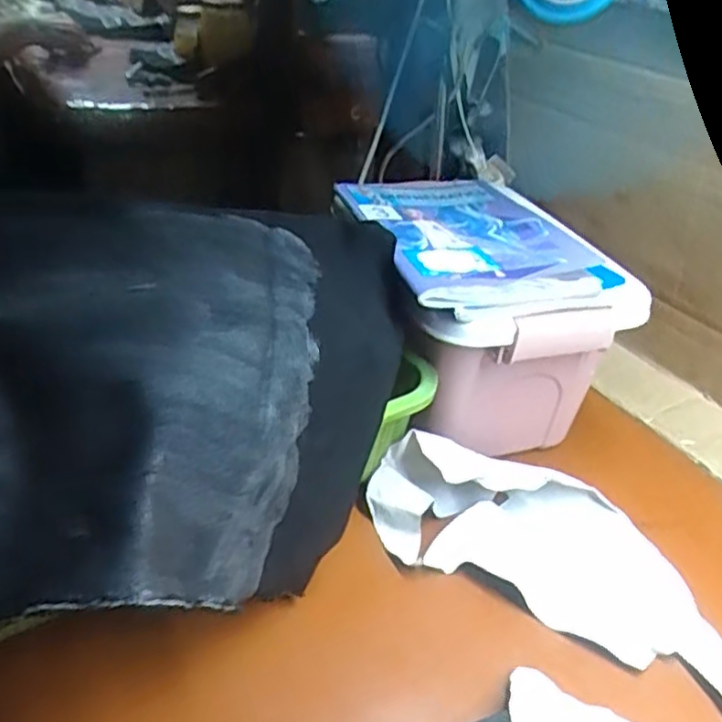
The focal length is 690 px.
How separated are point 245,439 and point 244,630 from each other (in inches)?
6.01

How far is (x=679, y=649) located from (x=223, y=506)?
0.320 metres

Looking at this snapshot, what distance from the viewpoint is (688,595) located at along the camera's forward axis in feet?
1.635

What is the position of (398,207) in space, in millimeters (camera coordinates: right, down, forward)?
(32, -130, 582)

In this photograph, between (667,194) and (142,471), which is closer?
(142,471)

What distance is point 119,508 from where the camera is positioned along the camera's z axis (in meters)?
0.323

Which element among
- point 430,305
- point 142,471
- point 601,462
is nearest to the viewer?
point 142,471

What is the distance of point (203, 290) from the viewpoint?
0.407 metres

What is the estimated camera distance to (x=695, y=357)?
0.676m

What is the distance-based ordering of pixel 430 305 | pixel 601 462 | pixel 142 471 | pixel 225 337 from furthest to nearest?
pixel 601 462 → pixel 430 305 → pixel 225 337 → pixel 142 471

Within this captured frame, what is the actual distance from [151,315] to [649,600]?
0.389m

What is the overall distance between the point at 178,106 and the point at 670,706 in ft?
3.387

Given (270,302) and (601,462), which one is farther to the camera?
(601,462)

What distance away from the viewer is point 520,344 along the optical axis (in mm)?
494

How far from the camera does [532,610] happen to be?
0.476 meters

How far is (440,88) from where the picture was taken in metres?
0.638

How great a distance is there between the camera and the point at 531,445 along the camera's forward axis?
609 millimetres

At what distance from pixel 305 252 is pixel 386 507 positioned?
0.202m

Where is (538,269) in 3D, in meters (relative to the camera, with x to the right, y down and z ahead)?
(0.125, -0.065, 0.484)

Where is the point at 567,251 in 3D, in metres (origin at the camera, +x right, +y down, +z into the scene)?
(0.151, -0.080, 0.503)

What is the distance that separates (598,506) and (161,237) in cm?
39.0

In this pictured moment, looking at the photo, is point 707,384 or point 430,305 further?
point 707,384

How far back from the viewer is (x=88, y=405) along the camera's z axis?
35.2 cm
